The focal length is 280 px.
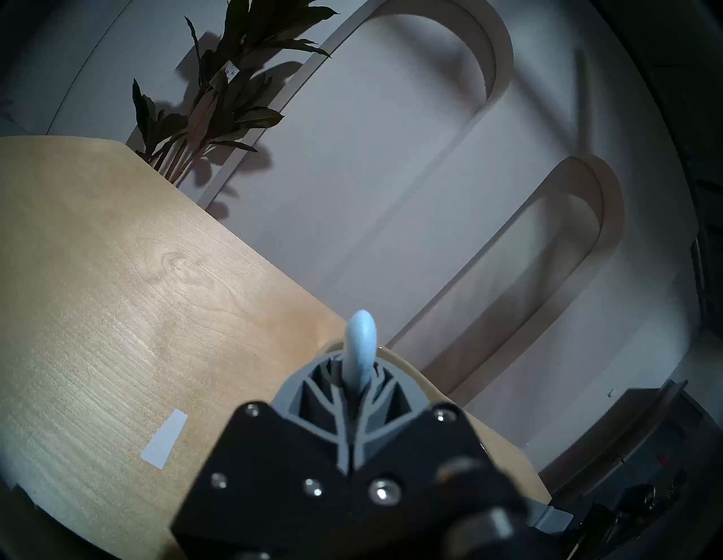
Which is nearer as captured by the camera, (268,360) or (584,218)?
(268,360)

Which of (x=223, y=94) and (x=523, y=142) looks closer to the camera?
(x=223, y=94)

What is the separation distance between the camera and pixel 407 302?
61.58 inches

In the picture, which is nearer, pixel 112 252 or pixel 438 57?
pixel 112 252

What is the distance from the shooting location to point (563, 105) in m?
1.27

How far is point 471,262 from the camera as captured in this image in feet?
5.64

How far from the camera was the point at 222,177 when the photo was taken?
53.07 inches

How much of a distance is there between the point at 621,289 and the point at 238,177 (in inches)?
104.33

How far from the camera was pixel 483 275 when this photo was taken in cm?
175.3

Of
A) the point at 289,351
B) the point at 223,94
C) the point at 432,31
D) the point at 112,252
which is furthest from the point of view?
the point at 432,31

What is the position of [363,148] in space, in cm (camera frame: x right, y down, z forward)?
(4.8, -69.7, 144.6)

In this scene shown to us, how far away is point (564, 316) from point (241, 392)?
82.84 inches

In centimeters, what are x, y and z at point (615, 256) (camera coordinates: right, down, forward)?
(176.8, -14.8, 158.4)

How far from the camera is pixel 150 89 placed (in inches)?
45.59

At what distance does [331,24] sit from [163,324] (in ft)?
4.85

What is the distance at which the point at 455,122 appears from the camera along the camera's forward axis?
4.699 ft

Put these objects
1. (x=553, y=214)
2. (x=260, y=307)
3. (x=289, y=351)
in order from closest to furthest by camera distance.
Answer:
(x=289, y=351) → (x=260, y=307) → (x=553, y=214)

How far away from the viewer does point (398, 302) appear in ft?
5.12

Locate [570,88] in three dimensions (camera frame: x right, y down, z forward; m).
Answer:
(1.210, -1.061, 1.238)

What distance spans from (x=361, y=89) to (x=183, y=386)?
1.59 m

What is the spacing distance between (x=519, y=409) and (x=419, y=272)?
4.605ft

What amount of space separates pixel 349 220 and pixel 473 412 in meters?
1.59

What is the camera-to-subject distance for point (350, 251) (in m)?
1.58
